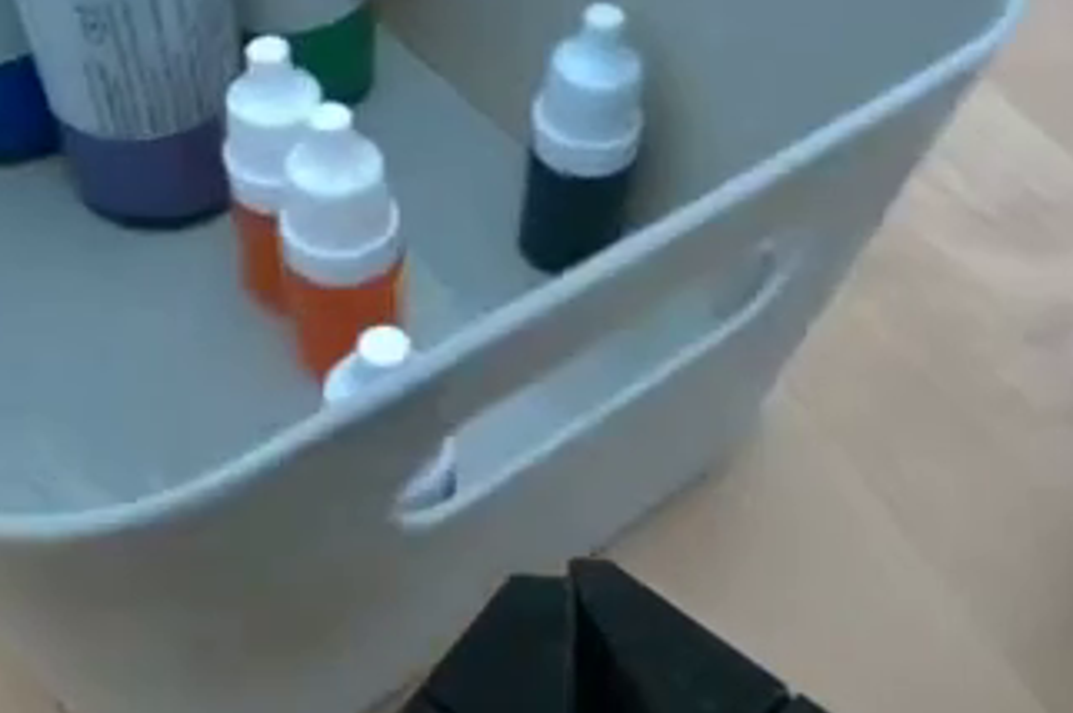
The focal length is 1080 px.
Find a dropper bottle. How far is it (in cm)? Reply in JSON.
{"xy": [584, 111], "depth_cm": 17.3}
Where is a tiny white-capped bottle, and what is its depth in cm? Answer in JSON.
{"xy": [274, 94], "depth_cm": 16.6}
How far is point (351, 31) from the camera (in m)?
0.21
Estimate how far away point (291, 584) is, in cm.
10.9
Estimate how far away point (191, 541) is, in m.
0.09
